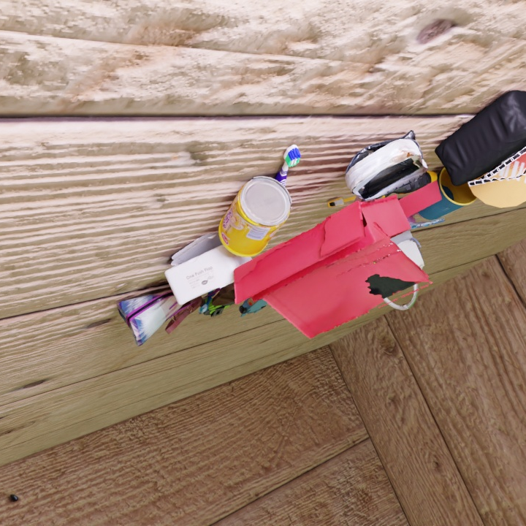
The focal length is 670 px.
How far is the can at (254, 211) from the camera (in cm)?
83.8
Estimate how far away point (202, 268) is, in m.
0.909
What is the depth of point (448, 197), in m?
1.152
